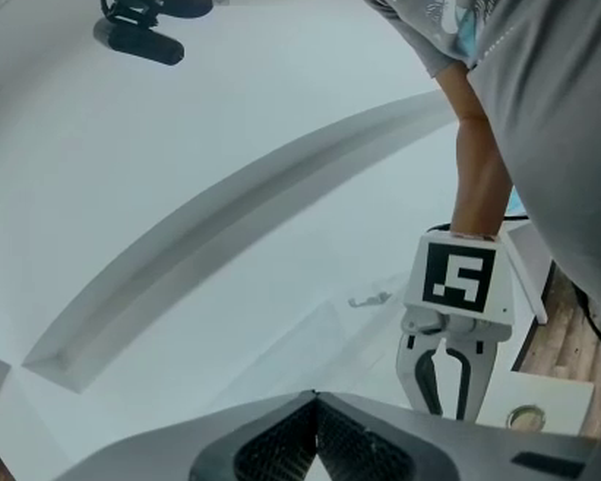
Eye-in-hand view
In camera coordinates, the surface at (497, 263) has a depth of 129 millimetres.
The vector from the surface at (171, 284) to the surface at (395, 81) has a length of 1158 millimetres.
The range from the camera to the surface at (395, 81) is 836 millimetres.
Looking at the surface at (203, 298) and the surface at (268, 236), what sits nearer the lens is the surface at (203, 298).
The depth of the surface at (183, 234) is 631 millimetres.
